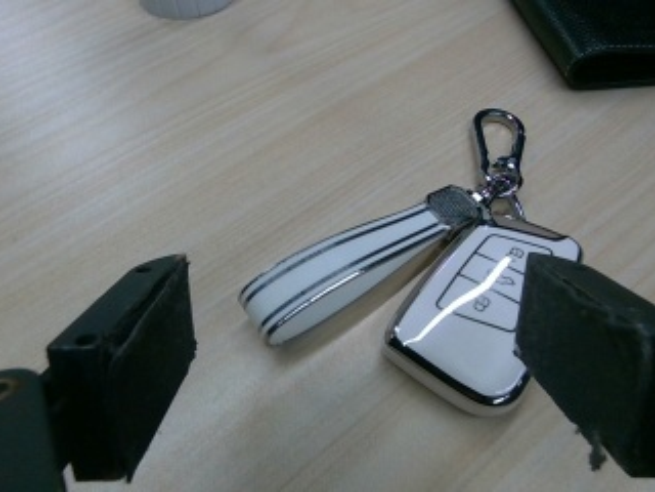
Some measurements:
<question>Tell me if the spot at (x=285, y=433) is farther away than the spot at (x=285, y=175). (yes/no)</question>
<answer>No.</answer>
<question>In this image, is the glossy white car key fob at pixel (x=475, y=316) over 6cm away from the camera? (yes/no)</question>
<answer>Yes.</answer>
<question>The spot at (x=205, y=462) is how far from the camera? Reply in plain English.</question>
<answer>Depth: 12.5cm.</answer>
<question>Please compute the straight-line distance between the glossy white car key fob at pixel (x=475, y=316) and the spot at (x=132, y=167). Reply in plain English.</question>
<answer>roughly 14.9cm</answer>
